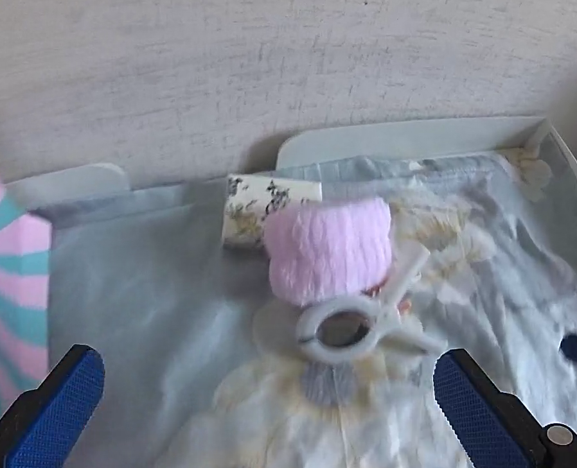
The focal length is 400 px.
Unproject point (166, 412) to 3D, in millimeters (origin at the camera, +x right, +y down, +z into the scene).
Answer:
(-64, 95, 188)

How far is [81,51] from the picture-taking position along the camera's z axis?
0.503 ft

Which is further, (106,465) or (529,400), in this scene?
(529,400)

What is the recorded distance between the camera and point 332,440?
0.192 m

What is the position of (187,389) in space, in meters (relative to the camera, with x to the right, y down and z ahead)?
(-0.053, 0.083, 0.197)

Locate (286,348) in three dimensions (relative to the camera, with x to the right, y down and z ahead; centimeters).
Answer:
(-0.1, 6.4, 21.6)

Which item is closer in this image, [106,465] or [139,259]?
[106,465]

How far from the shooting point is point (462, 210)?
28.9 cm

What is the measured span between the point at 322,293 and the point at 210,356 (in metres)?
0.071

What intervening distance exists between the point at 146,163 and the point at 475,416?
0.211 m

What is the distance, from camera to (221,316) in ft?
0.727

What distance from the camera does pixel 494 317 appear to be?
0.243m

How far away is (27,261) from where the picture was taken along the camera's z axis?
189mm

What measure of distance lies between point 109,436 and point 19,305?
8.5 cm

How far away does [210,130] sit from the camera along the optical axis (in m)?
0.216

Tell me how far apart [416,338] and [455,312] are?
0.039m

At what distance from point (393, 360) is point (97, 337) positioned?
6.78 inches

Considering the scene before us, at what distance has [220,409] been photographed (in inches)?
7.62

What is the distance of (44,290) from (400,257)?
0.218 m

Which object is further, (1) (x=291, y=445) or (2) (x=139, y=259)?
(2) (x=139, y=259)

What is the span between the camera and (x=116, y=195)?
23.3 centimetres
